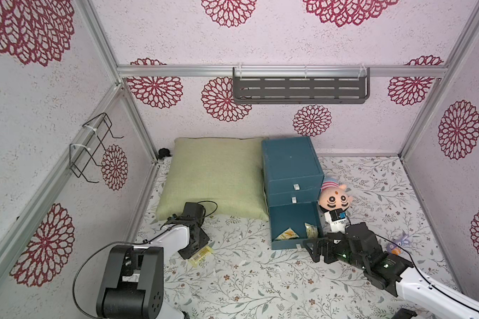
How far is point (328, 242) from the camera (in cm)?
71.5
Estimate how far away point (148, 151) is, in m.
1.232
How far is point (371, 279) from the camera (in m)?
0.613
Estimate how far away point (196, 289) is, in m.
0.853
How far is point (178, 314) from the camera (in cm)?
64.6
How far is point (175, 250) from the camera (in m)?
0.601
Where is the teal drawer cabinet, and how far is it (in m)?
(293, 169), 0.894 m
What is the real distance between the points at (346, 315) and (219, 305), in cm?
39.4
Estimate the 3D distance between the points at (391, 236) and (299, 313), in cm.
44.7
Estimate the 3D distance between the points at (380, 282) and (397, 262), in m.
0.062
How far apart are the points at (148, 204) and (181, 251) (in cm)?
35.5
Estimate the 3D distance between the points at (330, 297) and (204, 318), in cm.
39.7
